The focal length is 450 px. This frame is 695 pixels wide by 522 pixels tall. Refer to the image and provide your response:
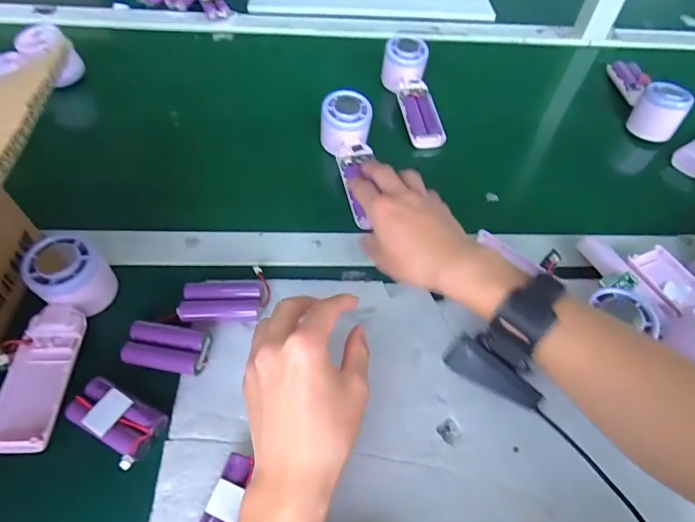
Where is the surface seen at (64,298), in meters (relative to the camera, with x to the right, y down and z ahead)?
(-0.229, 0.030, 0.366)

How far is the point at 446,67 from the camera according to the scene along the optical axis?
74.0 centimetres

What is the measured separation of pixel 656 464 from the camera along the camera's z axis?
27.3 cm

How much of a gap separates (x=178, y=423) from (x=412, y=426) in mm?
178

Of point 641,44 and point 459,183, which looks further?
point 459,183

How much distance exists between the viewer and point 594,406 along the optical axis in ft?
0.960

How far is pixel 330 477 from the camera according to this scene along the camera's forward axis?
0.258m

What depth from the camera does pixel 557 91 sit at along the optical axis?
795 millimetres

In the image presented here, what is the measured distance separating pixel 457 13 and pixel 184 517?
77.8cm

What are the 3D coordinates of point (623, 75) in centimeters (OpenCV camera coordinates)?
(38.4, -25.8, 62.8)

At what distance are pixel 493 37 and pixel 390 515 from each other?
685mm

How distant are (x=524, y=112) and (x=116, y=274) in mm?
732

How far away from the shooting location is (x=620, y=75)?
631 millimetres

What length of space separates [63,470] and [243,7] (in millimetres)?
671

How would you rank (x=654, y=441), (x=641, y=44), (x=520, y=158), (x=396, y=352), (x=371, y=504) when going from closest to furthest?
(x=654, y=441) < (x=371, y=504) < (x=396, y=352) < (x=641, y=44) < (x=520, y=158)

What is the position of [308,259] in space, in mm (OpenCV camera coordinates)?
(-38, -1, 450)

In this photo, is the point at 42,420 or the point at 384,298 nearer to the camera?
the point at 42,420

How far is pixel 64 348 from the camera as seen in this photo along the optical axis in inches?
14.08

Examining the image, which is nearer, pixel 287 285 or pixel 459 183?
pixel 287 285

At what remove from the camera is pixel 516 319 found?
0.995ft

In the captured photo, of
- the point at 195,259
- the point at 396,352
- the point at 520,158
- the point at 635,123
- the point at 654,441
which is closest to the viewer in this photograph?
the point at 654,441

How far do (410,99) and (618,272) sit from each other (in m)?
0.315

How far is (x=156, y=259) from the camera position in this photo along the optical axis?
43.0 cm
